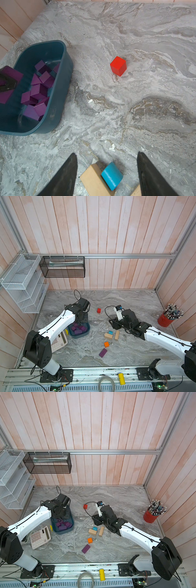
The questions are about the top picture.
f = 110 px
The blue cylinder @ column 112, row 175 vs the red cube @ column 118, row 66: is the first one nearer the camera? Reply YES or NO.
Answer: YES.
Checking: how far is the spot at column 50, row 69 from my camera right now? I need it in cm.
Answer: 38.4 cm.
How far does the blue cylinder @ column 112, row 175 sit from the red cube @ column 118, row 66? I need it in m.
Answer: 0.215 m.
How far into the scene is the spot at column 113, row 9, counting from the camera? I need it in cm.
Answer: 40.2 cm.
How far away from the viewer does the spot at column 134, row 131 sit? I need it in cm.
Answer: 22.8 cm.
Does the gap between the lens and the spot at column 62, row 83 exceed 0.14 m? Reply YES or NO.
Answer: YES.
